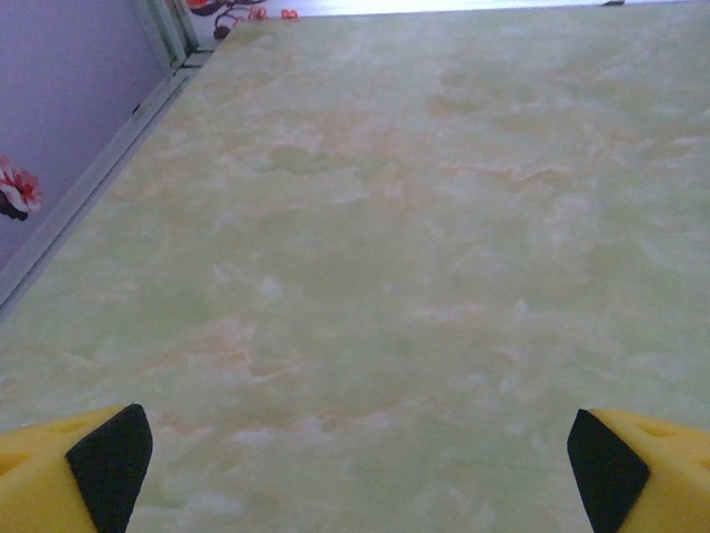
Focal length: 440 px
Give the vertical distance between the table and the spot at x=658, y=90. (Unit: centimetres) 0.0cm
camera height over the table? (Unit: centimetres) 16.5cm
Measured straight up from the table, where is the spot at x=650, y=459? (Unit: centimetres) 8.8cm
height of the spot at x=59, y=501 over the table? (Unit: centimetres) 9.5cm
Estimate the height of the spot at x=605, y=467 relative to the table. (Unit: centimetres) 7.5cm
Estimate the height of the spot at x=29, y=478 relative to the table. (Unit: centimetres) 10.3cm
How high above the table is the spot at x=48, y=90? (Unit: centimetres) 2.4cm
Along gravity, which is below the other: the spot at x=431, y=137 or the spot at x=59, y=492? The spot at x=431, y=137
